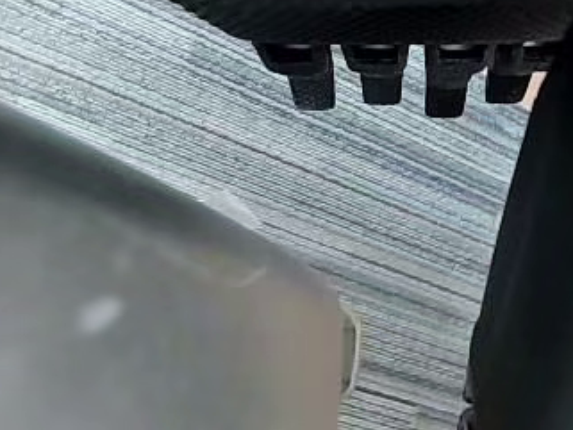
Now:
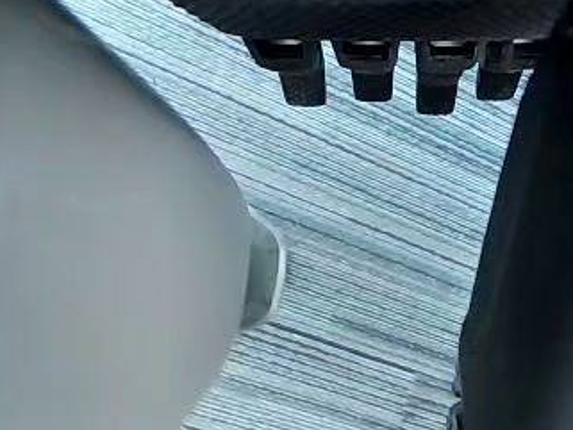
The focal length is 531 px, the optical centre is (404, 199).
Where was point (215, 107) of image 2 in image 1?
[211, 147]
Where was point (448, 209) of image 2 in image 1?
[444, 240]
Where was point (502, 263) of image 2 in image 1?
on the gripper
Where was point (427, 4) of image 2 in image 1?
on the gripper
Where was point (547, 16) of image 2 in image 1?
on the gripper
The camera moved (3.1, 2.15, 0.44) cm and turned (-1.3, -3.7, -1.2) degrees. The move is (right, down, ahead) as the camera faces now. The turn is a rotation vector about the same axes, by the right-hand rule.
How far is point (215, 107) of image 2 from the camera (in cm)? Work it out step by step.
Match in image 1: (211, 147)
Lens distortion: small
With the camera's turn undone = (211, 147) rotated by (1.3, 3.7, 1.2) degrees = (250, 132)
Shift in x = 250 − 215 = 35 px
Pixels from centre = 250 − 404 = -154 px
Depth = (focal length × move right − pixels from centre × move ahead) ÷ shift = (531 × 3.1 − (-154) × 0.44) ÷ 35 = (1646.1 − (-67.76)) ÷ 35 = 1713.86 ÷ 35 = 49.0 cm
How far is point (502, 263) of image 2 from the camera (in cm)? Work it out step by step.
Match in image 1: it moves with the camera, so can't triangulate
Depth by eye ≈ 6.0 cm
